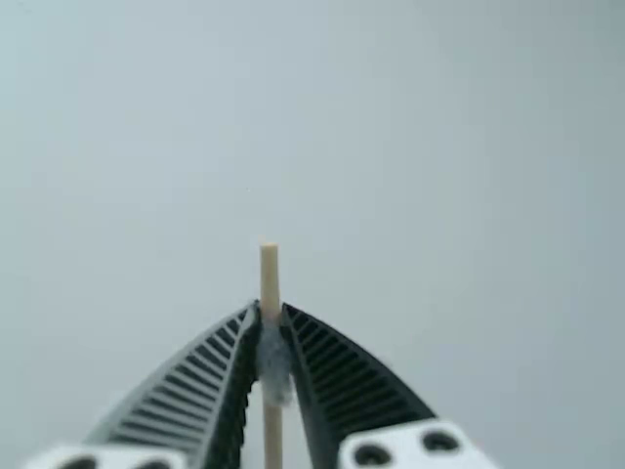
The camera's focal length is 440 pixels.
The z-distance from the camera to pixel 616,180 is 53.0 cm.
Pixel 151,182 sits 46.3 cm from the camera.
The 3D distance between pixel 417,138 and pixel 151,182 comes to 29.8 cm.
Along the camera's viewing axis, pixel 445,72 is 52.5 cm out.
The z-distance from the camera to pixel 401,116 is 50.8 cm.
